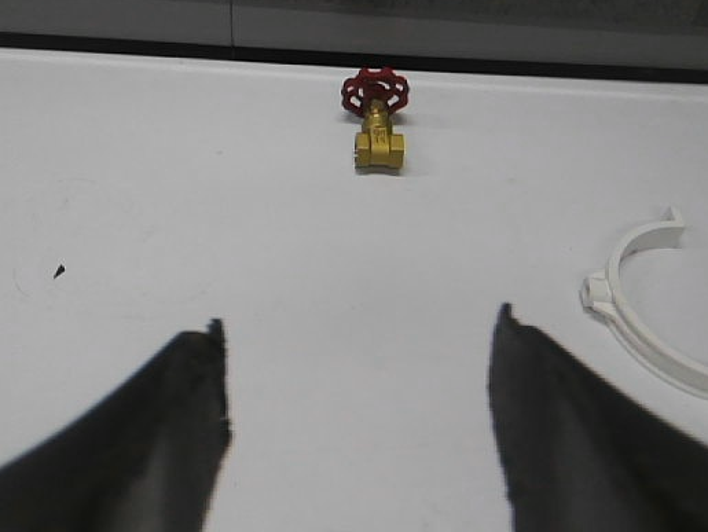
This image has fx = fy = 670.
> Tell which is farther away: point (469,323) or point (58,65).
point (58,65)
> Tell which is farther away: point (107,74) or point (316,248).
point (107,74)
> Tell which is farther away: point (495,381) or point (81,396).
point (81,396)
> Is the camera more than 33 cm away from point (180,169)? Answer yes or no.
yes
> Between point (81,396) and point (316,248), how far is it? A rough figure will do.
16 cm
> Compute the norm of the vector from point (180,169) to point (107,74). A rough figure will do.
13 cm
